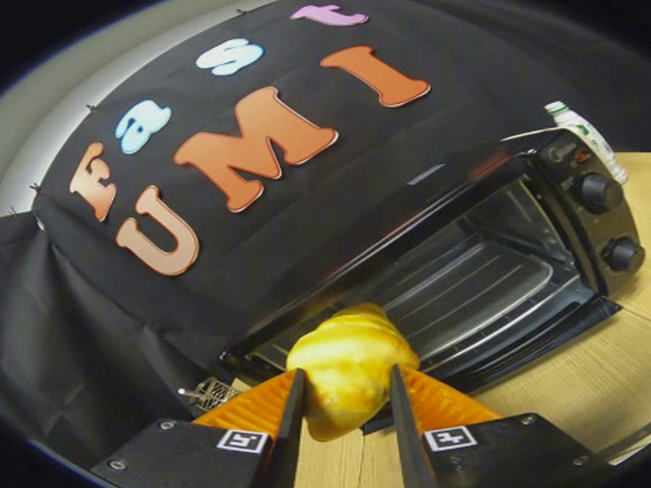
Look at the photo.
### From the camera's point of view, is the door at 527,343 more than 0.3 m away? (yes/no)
No.

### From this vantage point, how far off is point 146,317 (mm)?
1000 mm.

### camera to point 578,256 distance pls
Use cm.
14.4 cm.

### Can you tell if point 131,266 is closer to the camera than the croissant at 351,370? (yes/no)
No.

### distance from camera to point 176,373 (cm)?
98.3 cm.

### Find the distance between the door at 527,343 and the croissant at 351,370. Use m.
0.143 m.

